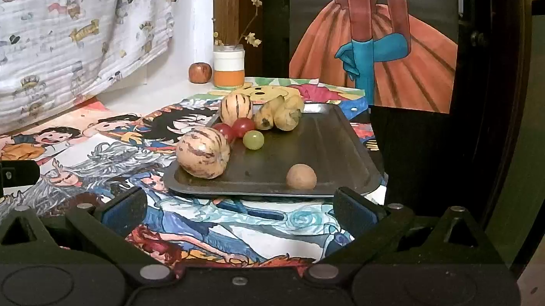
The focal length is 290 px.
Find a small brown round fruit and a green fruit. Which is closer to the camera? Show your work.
Small brown round fruit: pixel (301, 176), depth ≈ 23.8 cm
Green fruit: pixel (254, 138), depth ≈ 34.8 cm
Compare the depths: 23.8 < 34.8
Closer: small brown round fruit
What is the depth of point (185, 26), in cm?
78.9
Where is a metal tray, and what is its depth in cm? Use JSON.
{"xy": [323, 142], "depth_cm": 36.0}
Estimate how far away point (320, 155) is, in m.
0.32
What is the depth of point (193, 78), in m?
0.78
